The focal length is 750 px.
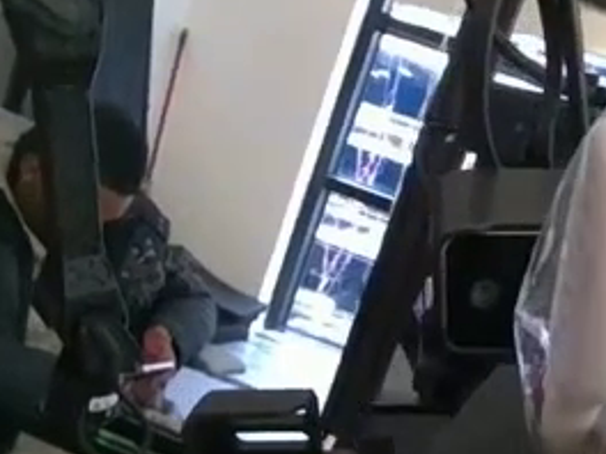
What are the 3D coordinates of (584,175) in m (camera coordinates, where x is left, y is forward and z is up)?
(-0.028, 0.070, 0.005)

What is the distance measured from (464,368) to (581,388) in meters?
0.146

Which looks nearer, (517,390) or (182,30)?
(517,390)

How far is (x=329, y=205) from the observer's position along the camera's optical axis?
349.6 cm

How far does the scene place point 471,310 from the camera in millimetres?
210

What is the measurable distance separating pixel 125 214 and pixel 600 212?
52.95 inches

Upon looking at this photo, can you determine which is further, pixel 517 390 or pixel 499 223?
pixel 499 223

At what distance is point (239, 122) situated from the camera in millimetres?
3429

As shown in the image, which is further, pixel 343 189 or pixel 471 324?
pixel 343 189

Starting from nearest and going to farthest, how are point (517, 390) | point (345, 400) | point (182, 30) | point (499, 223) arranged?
1. point (517, 390)
2. point (499, 223)
3. point (345, 400)
4. point (182, 30)

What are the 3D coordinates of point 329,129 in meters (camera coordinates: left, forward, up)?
(-0.137, 3.475, 0.446)

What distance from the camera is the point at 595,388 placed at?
70 millimetres

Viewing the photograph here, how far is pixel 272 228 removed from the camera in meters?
3.448

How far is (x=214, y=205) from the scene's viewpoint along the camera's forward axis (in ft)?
11.421

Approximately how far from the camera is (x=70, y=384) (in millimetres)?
713

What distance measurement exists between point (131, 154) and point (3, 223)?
21.4cm

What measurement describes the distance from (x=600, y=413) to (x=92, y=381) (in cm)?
68.5

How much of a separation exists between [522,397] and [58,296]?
2.109 ft

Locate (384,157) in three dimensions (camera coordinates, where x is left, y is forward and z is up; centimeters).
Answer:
(-38.7, 345.3, 32.4)

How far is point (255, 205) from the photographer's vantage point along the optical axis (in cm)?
345.1

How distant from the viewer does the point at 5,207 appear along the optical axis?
125.9cm

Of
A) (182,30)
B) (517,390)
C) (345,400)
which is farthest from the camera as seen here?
(182,30)

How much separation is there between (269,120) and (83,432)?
2.773 meters
